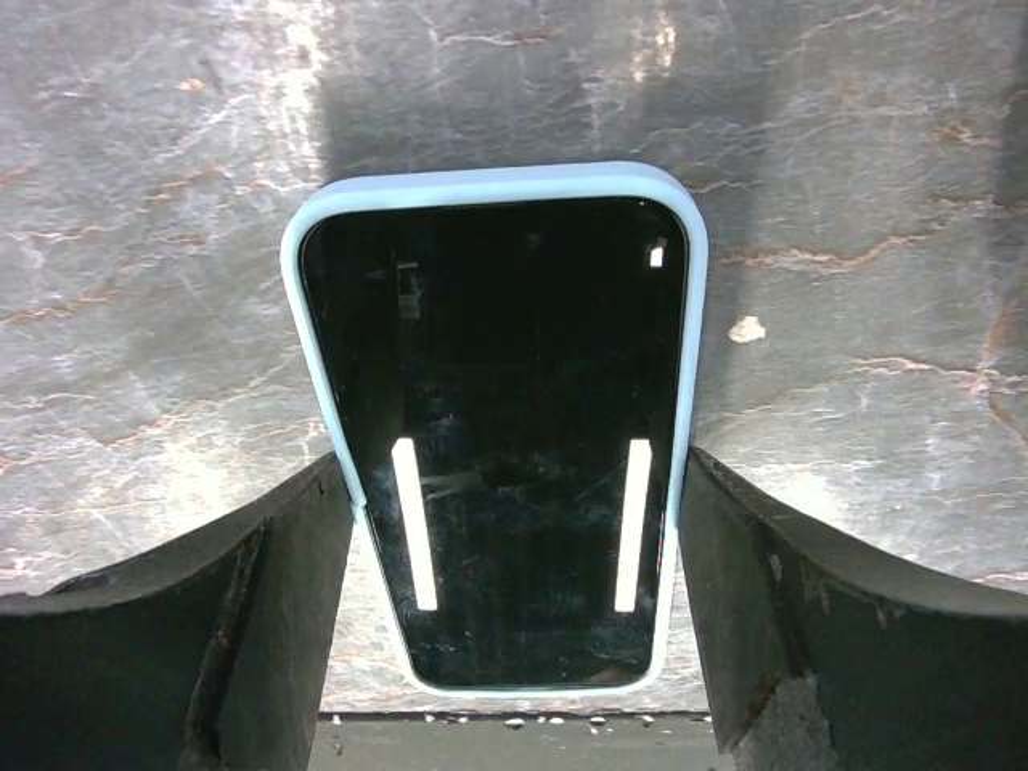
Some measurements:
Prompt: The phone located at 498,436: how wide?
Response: 0.074 m wide.

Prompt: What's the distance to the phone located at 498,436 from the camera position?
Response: Approximately 0.131 m.

